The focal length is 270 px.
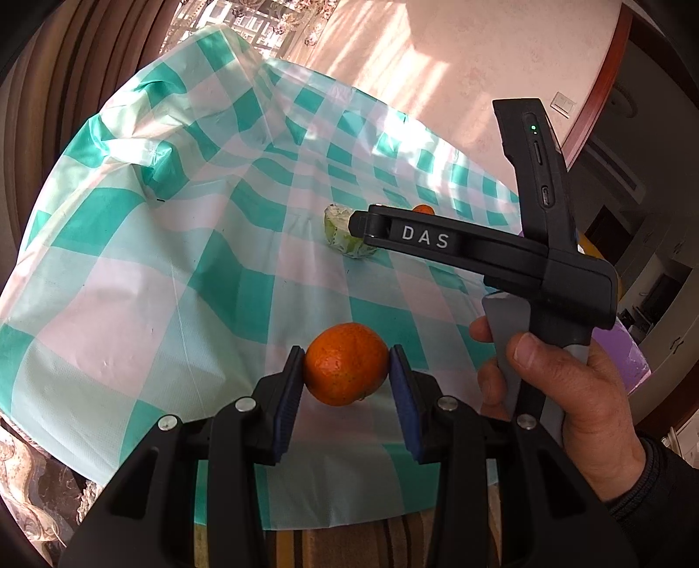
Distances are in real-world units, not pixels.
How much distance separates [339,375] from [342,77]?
119.4cm

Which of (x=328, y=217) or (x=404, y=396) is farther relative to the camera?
(x=328, y=217)

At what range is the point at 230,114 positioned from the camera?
286mm

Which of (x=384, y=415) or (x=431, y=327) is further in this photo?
(x=431, y=327)

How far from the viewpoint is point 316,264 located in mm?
208

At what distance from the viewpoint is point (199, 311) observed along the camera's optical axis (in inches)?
4.18

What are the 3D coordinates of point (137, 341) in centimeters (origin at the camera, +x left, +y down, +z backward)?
(8.3, 2.1, -8.1)

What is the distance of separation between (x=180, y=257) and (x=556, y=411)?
210 mm

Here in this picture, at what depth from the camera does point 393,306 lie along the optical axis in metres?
0.21

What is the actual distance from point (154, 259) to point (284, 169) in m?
0.28

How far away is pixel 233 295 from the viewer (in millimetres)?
143

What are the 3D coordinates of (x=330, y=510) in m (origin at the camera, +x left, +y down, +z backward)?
(0.007, 0.085, -0.076)

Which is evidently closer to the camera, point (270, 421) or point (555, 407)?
point (270, 421)

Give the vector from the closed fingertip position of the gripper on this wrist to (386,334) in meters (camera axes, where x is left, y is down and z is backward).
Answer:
(-0.027, -0.002, -0.056)

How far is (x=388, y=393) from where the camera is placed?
0.15 m

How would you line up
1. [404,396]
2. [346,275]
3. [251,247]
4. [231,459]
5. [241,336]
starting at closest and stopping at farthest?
[231,459]
[404,396]
[241,336]
[251,247]
[346,275]

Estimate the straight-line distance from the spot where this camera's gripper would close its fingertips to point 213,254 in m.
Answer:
0.09

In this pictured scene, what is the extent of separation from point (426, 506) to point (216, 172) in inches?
12.87

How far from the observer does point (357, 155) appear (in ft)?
1.80

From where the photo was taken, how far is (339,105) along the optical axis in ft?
1.70

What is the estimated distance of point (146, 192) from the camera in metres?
0.16

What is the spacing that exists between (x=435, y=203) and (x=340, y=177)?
27.4 cm

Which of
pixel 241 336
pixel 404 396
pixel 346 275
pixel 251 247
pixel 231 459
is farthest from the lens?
pixel 346 275

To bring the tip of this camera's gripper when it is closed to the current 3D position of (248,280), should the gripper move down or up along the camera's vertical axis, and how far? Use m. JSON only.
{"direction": "up", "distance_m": 0.039}

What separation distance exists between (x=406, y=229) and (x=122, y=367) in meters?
0.14

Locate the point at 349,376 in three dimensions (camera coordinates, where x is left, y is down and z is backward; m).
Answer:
(0.000, 0.034, -0.100)

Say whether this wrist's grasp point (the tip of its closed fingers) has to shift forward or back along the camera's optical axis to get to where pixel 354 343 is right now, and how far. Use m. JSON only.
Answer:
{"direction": "back", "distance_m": 0.024}
